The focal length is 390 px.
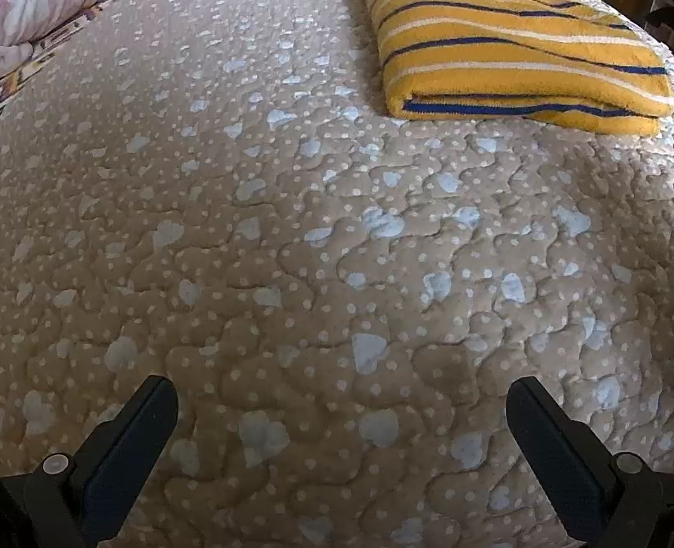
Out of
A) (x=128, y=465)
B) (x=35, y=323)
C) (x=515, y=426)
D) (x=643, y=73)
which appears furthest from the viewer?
(x=643, y=73)

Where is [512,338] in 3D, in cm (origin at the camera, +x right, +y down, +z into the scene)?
(6.7, 2.5, 13.7)

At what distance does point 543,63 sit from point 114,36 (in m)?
0.447

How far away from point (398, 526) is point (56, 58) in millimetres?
550

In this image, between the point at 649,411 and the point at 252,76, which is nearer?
the point at 649,411

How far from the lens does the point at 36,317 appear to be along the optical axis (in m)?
0.141

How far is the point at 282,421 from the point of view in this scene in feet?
0.404

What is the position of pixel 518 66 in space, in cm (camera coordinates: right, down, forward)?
(10.2, -11.6, 17.9)

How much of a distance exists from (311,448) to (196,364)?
0.052 metres

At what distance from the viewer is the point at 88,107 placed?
247mm

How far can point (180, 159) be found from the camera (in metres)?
0.199

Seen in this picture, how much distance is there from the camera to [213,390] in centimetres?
12.8

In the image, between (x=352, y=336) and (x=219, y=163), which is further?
(x=219, y=163)

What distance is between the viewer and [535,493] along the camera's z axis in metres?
0.105

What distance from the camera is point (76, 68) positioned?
298 mm

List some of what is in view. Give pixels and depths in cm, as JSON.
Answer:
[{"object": "beige quilted bedspread", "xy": [283, 234], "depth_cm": 16.6}]

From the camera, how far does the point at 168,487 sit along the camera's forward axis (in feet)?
0.359

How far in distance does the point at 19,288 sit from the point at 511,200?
0.252 metres
